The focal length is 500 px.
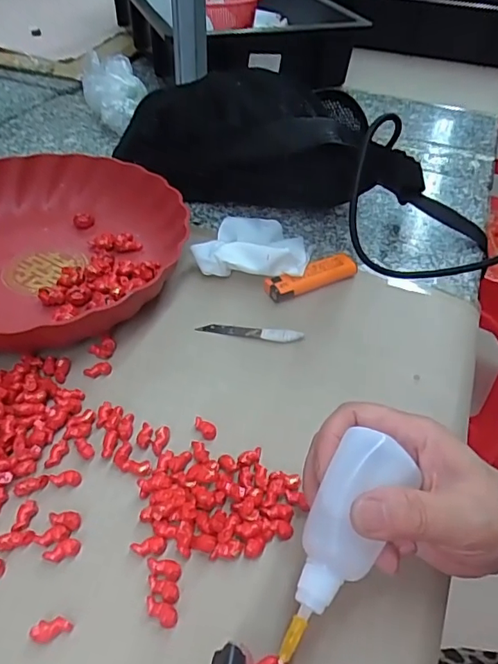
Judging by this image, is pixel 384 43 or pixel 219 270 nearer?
pixel 219 270

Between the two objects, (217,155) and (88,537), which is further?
(217,155)

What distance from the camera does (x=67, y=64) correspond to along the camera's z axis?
2.685 feet

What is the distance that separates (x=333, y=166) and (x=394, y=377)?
0.197 m

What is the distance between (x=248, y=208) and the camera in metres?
0.529

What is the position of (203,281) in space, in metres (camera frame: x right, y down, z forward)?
(-0.040, -0.044, 0.437)

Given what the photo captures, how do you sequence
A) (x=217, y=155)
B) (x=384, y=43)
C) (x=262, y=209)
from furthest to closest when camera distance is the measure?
(x=384, y=43) > (x=262, y=209) > (x=217, y=155)

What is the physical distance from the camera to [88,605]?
0.251 m

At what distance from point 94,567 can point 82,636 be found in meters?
0.032

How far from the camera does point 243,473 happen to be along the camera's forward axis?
0.297 metres

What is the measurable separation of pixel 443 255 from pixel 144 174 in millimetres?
296

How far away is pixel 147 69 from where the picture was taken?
2.766ft

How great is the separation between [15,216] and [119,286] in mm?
172

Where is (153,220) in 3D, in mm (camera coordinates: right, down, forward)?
(-92, -107, 482)

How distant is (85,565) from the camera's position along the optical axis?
265mm

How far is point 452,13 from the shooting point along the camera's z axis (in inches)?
34.35

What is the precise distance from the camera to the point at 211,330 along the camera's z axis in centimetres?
39.5

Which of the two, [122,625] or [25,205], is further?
[25,205]

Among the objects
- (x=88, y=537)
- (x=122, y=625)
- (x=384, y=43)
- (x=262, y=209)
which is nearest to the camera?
(x=122, y=625)

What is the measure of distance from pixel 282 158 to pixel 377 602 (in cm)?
34.6

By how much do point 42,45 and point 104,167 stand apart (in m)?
0.929

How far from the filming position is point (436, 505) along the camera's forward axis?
0.211 m

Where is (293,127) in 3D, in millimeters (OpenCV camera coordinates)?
(39, -178, 438)
